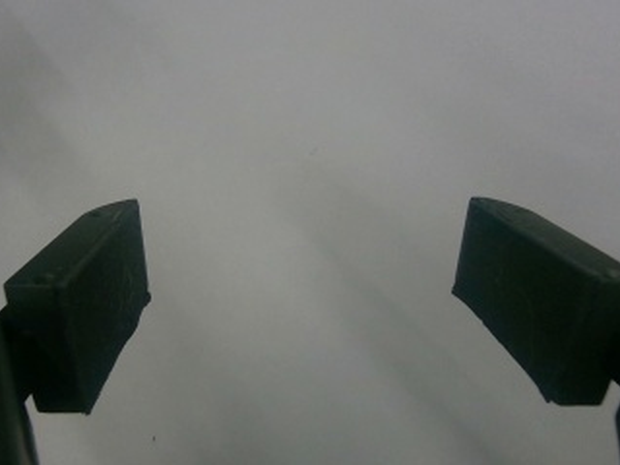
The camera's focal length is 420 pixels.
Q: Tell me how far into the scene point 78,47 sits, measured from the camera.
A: approximately 25.0 cm
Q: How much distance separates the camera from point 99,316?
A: approximately 7.6 cm
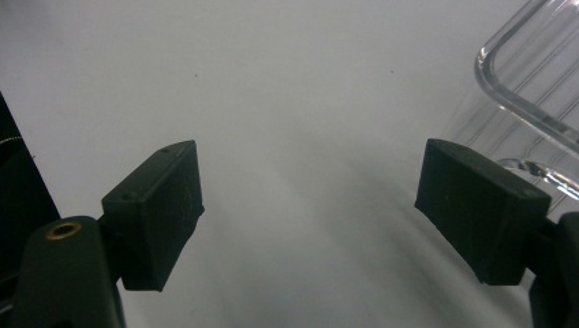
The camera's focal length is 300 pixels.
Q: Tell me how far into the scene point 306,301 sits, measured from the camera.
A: approximately 12.6 cm
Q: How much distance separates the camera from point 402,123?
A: approximately 14.1 cm
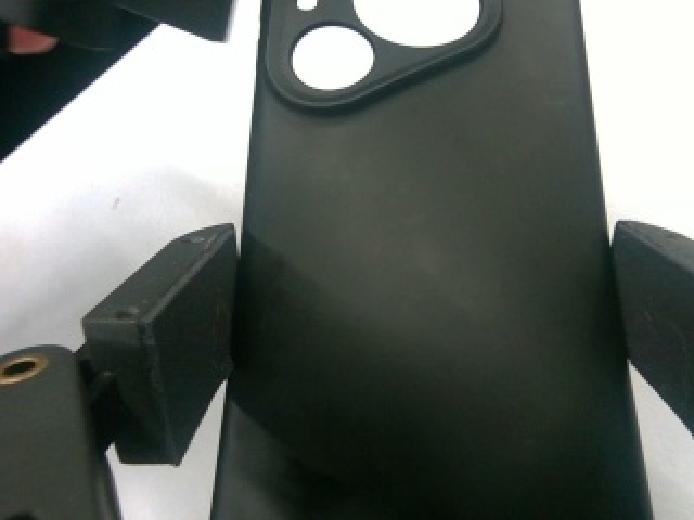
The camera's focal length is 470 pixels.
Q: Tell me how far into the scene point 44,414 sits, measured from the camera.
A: approximately 5.7 cm
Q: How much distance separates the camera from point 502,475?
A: approximately 7.6 cm
